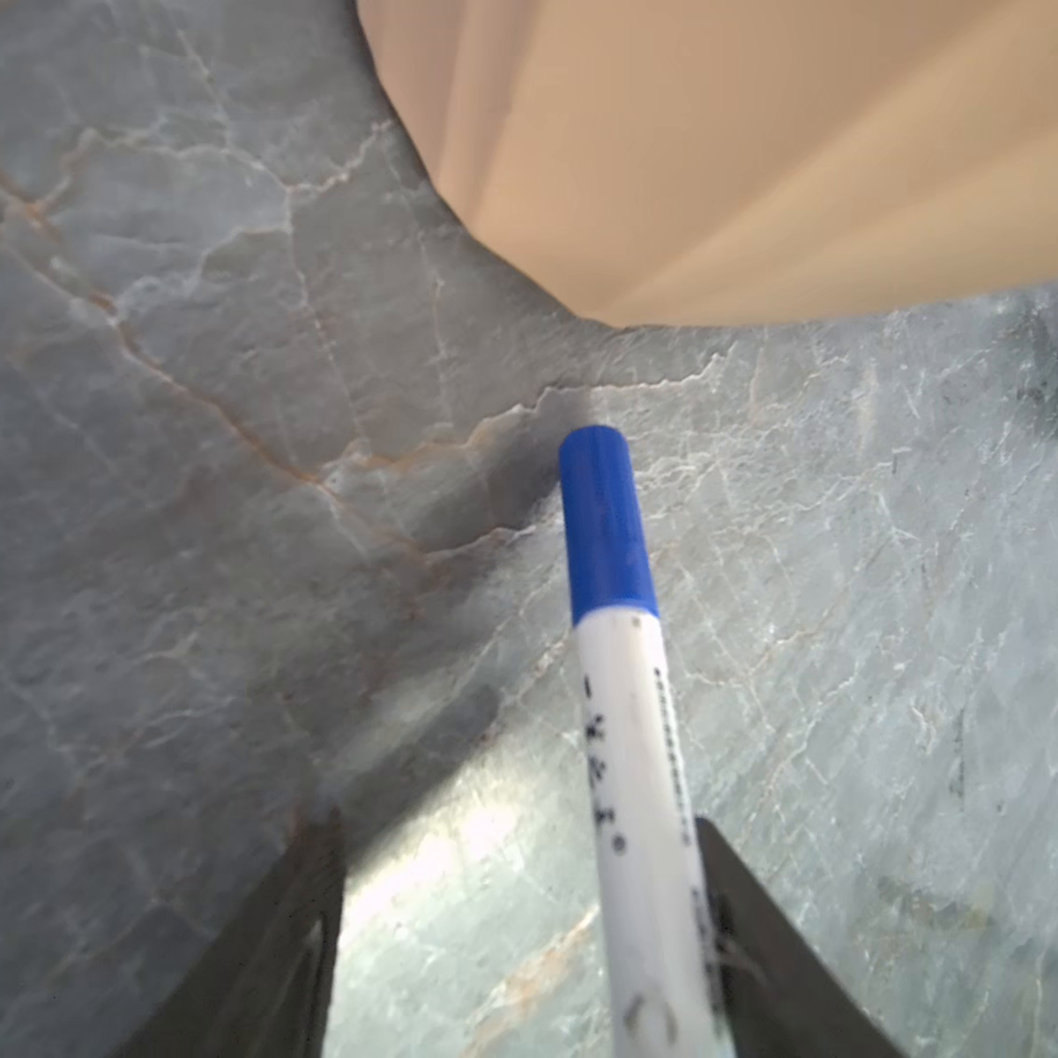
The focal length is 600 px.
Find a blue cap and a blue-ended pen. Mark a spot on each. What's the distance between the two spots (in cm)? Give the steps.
Blue cap: at (610, 578), depth ≈ 9.1 cm
Blue-ended pen: at (657, 920), depth ≈ 6.9 cm
Gap across the image ≈ 3.5 cm
Depth gap = 9.1 - 6.9 = 2.2 cm
Distance = sqrt(gap across the image^2 + depth gap^2) = sqrt(3.5^2 + 2.2^2) = 4.1 cm
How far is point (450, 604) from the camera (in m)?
0.109
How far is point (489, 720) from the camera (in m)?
0.113
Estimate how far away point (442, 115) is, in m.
0.092
